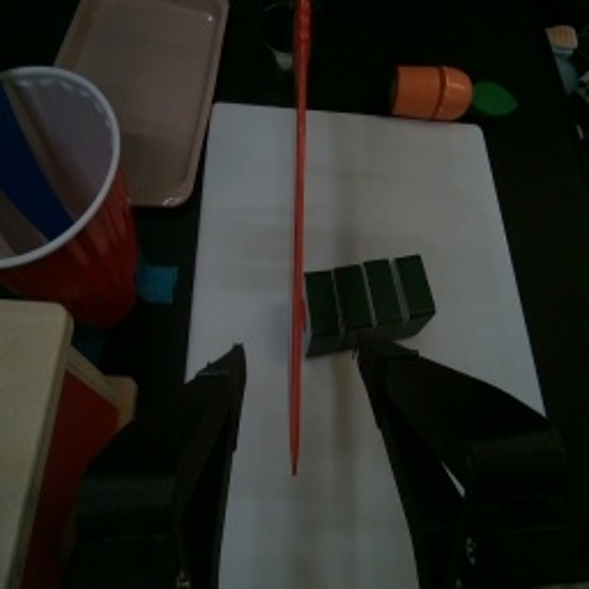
The picture puts the spot at (482,113) at a depth of 37.0 cm.
